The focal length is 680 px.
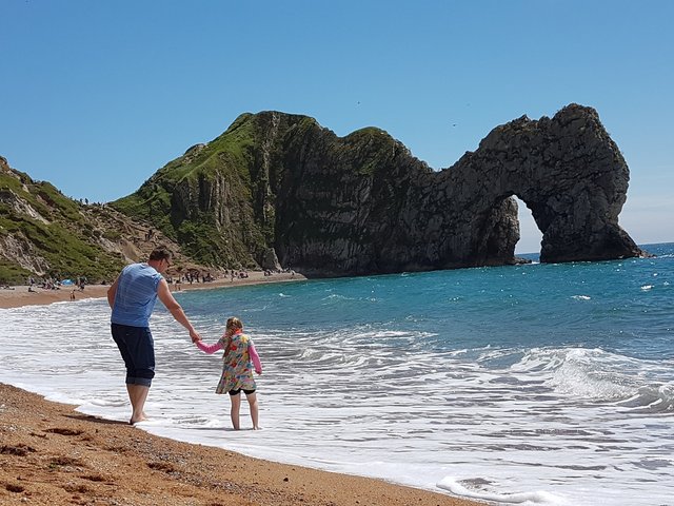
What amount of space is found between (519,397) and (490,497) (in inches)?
212

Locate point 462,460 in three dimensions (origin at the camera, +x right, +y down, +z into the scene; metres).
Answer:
(1.26, 2.08, 6.81)

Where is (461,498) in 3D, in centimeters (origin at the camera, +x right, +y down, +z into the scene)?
(101, 198, 548)

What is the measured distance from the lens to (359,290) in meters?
60.0

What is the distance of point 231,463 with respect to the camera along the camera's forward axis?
6.18 meters

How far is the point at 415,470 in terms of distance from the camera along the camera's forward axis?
6340 millimetres

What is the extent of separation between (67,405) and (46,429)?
2.91 meters

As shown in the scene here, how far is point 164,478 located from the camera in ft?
17.8

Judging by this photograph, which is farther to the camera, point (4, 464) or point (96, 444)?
point (96, 444)

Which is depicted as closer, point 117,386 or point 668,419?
point 668,419

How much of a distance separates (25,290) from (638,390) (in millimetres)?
61238

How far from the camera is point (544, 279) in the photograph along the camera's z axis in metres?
56.2

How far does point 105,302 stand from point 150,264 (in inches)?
2062

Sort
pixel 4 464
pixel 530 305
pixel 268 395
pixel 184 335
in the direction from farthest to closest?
pixel 530 305, pixel 184 335, pixel 268 395, pixel 4 464

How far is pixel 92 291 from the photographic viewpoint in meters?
69.7

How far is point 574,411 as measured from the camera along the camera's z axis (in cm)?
945

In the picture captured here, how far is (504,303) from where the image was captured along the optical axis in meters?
32.1

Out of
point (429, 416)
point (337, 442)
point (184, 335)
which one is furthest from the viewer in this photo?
point (184, 335)

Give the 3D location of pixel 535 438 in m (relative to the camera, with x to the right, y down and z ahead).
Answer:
(2.30, 2.14, 7.86)

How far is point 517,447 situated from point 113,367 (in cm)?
1039

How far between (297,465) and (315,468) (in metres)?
0.19

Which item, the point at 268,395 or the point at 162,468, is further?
the point at 268,395

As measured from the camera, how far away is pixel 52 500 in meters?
4.19
